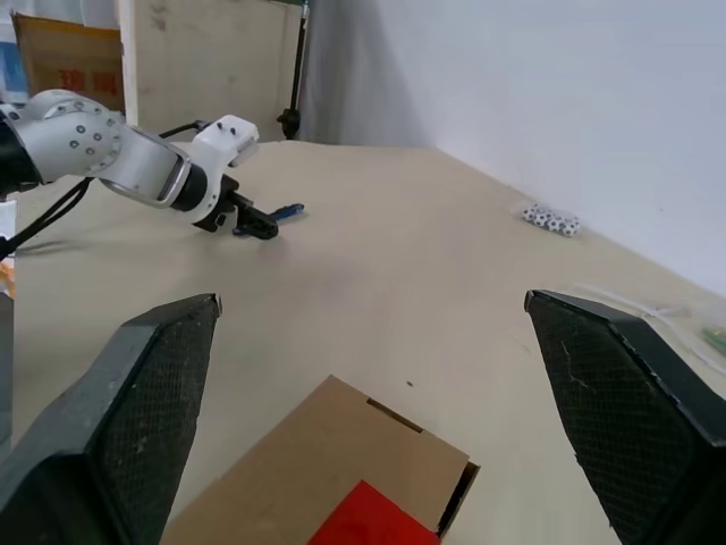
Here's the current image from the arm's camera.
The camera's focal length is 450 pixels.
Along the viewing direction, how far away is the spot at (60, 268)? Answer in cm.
41.1 centimeters
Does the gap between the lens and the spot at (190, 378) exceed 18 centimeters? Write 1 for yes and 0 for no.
0
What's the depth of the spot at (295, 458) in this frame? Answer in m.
0.207 meters
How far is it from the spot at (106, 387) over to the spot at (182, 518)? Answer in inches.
5.7 inches
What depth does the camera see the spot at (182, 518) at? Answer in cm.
17.5 centimeters
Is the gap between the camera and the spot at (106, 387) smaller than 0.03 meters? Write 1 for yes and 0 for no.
0
